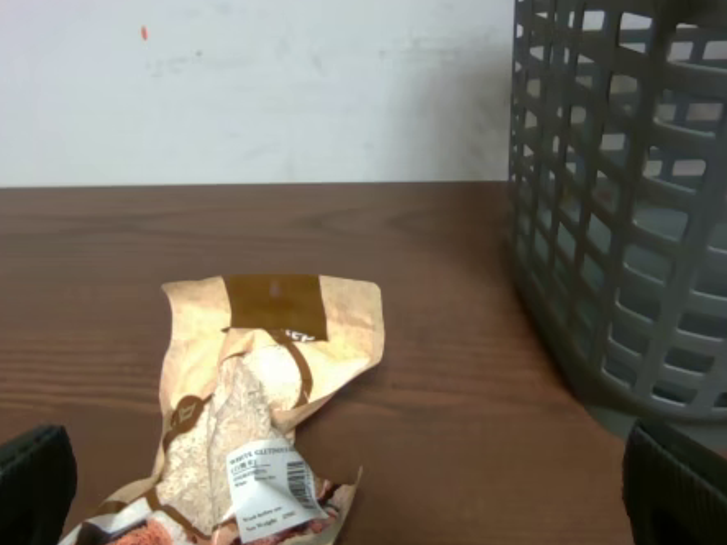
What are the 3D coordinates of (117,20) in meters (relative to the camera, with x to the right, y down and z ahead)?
(-0.252, -0.258, 0.522)

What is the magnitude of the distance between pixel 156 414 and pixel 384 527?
153 millimetres

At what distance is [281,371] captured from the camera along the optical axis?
308 mm

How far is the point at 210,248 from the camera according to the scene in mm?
492

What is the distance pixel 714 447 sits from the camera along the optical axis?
0.304 metres

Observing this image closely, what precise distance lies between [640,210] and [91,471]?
0.245 m

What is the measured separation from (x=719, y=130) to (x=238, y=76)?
1.538 ft

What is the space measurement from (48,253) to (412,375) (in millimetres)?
364

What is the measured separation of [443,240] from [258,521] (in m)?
0.336

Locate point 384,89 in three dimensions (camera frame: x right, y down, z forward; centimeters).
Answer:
(2.1, -19.4, 56.7)

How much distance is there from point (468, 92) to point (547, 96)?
26.7 centimetres

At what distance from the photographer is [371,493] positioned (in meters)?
0.278

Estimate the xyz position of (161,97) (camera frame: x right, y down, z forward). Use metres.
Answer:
(-0.221, -0.191, 0.564)

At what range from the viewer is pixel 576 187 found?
293mm

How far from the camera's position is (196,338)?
35.0 centimetres

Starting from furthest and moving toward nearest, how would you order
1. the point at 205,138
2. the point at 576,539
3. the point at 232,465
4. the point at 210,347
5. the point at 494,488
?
the point at 205,138, the point at 210,347, the point at 494,488, the point at 576,539, the point at 232,465

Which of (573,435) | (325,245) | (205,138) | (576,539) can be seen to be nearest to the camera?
(576,539)

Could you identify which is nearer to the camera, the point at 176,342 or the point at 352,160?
the point at 176,342

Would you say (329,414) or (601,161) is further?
(329,414)

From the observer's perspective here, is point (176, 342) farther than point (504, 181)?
No

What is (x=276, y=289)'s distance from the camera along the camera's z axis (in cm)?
33.7

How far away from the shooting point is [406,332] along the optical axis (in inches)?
15.45

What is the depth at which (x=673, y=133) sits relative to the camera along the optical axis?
210 millimetres
